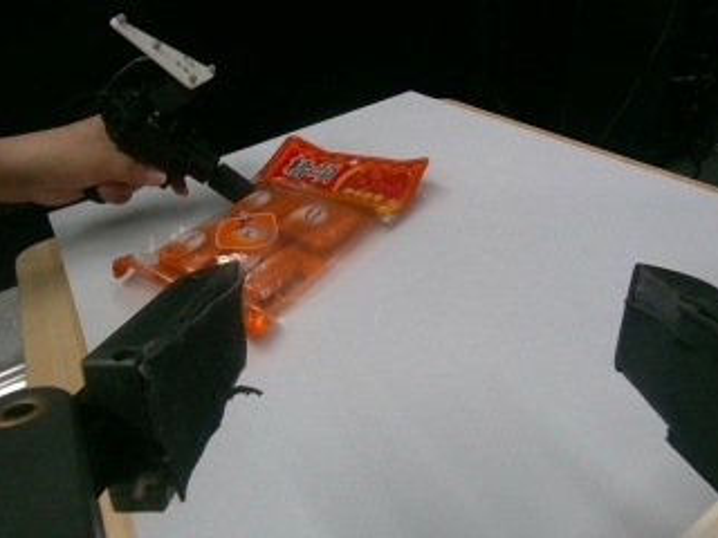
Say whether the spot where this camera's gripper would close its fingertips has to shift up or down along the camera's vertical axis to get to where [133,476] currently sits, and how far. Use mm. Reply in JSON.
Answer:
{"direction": "down", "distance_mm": 23}

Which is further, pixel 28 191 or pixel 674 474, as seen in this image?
pixel 28 191

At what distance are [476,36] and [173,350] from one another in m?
1.637

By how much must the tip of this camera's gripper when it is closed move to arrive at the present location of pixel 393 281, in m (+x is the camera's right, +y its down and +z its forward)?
(0.013, 0.003, 0.266)

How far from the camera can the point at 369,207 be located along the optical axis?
0.453m

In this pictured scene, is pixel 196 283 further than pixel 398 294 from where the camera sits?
No

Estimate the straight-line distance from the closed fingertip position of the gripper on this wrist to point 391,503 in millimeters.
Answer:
169

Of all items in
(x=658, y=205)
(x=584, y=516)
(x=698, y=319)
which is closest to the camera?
(x=698, y=319)

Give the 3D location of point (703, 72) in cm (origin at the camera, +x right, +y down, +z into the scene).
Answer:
(112.0, -63.8, 151.9)

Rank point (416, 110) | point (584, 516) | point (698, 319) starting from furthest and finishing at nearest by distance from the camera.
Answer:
point (416, 110)
point (584, 516)
point (698, 319)

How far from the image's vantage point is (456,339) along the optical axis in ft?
1.053

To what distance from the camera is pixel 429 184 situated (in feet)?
1.609

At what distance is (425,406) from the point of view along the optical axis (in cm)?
28.2

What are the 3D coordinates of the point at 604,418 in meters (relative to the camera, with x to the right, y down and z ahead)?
(0.134, 0.082, 0.259)

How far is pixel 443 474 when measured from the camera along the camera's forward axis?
248 mm

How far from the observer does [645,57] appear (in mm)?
1322

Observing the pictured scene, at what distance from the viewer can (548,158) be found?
50.4cm

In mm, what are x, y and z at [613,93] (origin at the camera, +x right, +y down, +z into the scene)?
(760, -525, 1411)

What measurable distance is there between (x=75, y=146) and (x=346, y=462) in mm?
359

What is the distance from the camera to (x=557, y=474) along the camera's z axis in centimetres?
23.9

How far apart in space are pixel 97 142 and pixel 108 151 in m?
0.011

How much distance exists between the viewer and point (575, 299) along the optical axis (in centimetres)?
33.4

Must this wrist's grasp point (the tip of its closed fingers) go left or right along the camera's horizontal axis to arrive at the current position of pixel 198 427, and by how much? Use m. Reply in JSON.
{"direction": "left", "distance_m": 0.040}

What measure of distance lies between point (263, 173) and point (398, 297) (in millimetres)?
250

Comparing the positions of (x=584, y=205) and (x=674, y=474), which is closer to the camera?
(x=674, y=474)

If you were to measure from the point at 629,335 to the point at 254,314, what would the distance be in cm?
29.9
